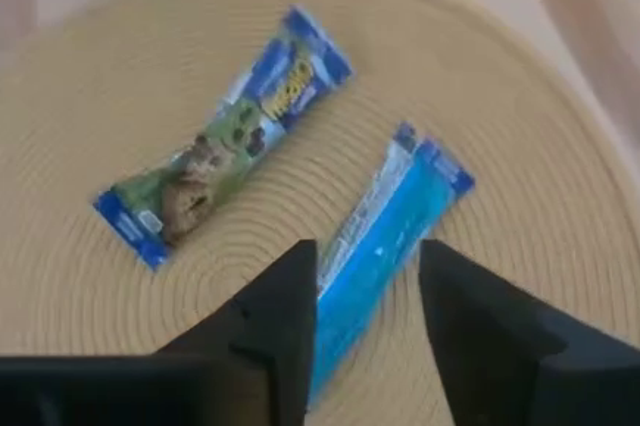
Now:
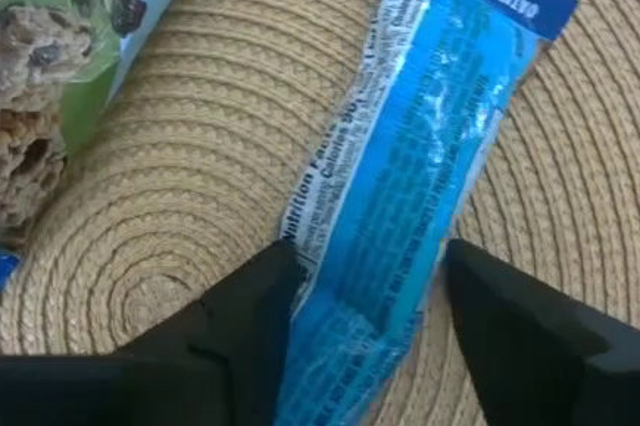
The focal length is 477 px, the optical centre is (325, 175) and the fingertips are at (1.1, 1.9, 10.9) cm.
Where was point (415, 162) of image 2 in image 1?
[390, 242]
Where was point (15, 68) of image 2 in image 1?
[203, 163]
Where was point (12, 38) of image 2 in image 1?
[203, 150]
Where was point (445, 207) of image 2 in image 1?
[399, 267]
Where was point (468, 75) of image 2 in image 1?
[422, 204]
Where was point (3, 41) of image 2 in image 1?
[200, 150]
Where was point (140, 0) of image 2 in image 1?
[262, 142]
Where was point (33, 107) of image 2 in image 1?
[206, 181]
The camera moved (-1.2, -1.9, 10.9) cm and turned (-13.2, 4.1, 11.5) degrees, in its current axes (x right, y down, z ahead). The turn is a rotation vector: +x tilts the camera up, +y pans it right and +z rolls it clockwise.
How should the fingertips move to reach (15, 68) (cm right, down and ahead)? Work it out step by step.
In image 1: (203, 163)
Lens distortion: small
With the camera's turn undone = (203, 163) rotated by (13.2, -4.1, -11.5) degrees = (151, 79)
Shift in x = 151 − 15 = 136 px
Pixels from centre = 151 − 325 = -174 px
Depth = (focal length × move right − pixels from centre × move ahead) ÷ shift = (477 × (-1.2) − (-174) × 10.9) ÷ 136 = (-572.4 − (-1896.6)) ÷ 136 = 1324.2 ÷ 136 = 9.7 cm
Right of the camera = (x − centre x) × depth ÷ focal length = (15 − 325) × 9.7 ÷ 477 = -6.3 cm
Down from the camera = (y − centre y) × depth ÷ focal length = (68 − 175) × 9.7 ÷ 477 = -2.2 cm
Offset = (right, down, depth) − fingertips = (-6.3, -2.2, 9.7) − (1.1, 1.9, 10.9) = (-7.4, -4.1, -1.2) cm
Between the fingers? no
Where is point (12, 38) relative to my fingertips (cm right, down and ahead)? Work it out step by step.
In image 1: (203, 150)
Lens distortion: small
With the camera's turn undone = (203, 150) rotated by (13.2, -4.1, -11.5) degrees = (147, 66)
Shift in x = 147 − 12 = 135 px
Pixels from centre = 147 − 325 = -178 px
Depth = (focal length × move right − pixels from centre × move ahead) ÷ shift = (477 × (-1.2) − (-178) × 10.9) ÷ 135 = (-572.4 − (-1940.2)) ÷ 135 = 1367.8 ÷ 135 = 10.1 cm
Right of the camera = (x − centre x) × depth ÷ focal length = (12 − 325) × 10.1 ÷ 477 = -6.6 cm
Down from the camera = (y − centre y) × depth ÷ focal length = (38 − 175) × 10.1 ÷ 477 = -2.9 cm
Offset = (right, down, depth) − fingertips = (-6.6, -2.9, 10.1) − (1.1, 1.9, 10.9) = (-7.7, -4.8, -0.8) cm
Between the fingers? no
